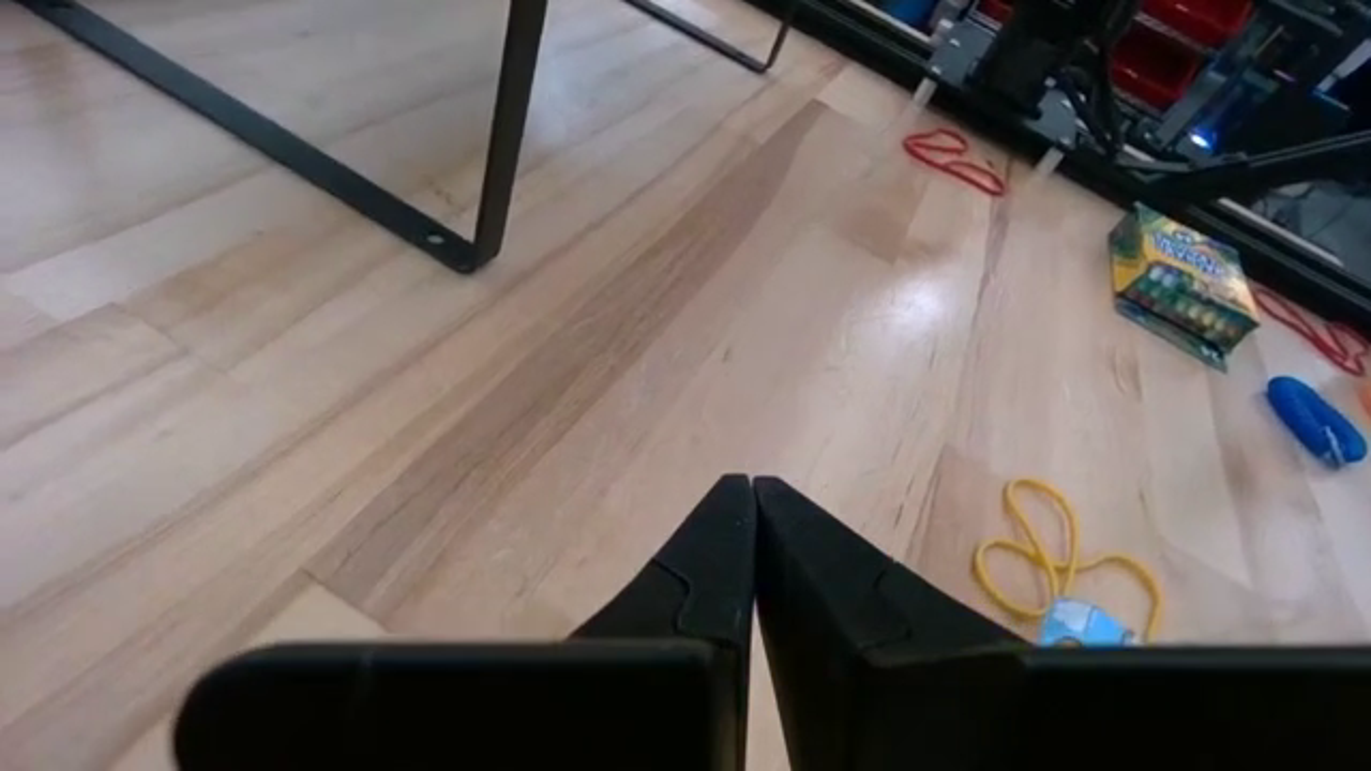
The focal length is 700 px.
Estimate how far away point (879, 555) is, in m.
0.076
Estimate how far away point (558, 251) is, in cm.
26.1
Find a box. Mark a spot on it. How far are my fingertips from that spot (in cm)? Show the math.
Where the fingertips would meet: at (755, 512), depth ≈ 11.0 cm
Box: at (1183, 292), depth ≈ 39.3 cm
Ahead = object depth − fingertip depth = 39.3 − 11.0 = 28.3 cm
Right of the fingertips ≈ 27.2 cm
Down from the fingertips ≈ -7.6 cm
Total distance = √(ahead² + right² + down²) = √(28.3² + 27.2² + (-7.6)²) = 40.0 cm
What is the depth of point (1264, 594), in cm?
26.7
